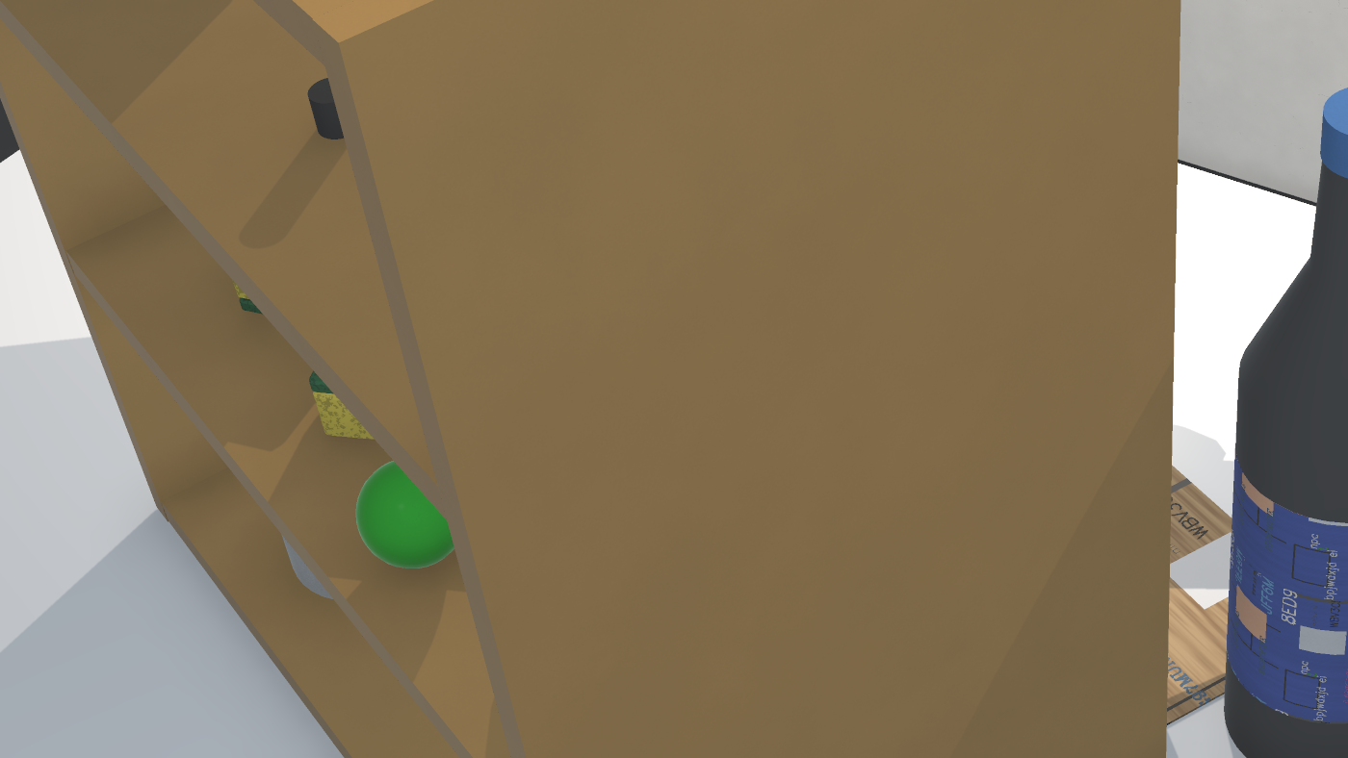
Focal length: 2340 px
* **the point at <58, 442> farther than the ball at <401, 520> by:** 367 millimeters
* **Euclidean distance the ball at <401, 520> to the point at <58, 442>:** 427 millimeters
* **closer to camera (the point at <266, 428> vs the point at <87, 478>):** the point at <266, 428>
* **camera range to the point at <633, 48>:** 588 millimeters
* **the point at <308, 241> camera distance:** 743 millimeters
